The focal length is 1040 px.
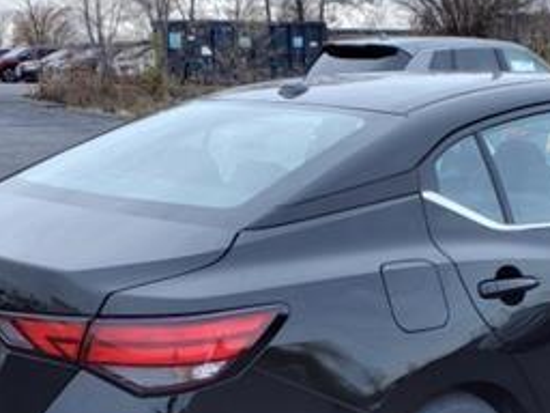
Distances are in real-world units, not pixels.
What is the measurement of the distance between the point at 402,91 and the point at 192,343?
1.41m

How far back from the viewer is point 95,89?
27570 millimetres

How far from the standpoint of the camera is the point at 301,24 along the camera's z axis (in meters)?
34.9

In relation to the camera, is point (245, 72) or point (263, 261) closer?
point (263, 261)

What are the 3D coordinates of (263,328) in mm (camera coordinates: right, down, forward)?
(-28, 291, 2496)

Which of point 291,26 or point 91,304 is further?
point 291,26

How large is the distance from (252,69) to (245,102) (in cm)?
2459

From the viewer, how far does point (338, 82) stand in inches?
150

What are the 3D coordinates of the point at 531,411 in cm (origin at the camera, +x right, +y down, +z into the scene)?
(77, 62, 304)

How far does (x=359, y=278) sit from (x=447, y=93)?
946mm

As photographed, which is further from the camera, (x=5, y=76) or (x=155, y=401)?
(x=5, y=76)

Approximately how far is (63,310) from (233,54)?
2633 centimetres

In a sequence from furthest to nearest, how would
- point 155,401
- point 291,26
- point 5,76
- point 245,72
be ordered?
1. point 5,76
2. point 291,26
3. point 245,72
4. point 155,401

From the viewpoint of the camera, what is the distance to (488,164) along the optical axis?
10.5 feet

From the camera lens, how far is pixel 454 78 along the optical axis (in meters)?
3.71

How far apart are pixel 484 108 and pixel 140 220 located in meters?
1.16

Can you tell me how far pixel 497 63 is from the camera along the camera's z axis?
39.8ft

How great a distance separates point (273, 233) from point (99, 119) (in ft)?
73.6

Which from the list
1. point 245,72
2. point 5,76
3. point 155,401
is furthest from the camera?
point 5,76

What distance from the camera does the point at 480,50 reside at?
11.9 metres

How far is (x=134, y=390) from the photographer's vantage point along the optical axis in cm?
241

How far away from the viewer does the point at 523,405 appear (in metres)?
3.02

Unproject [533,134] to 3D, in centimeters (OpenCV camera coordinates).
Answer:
(85, -24, 337)
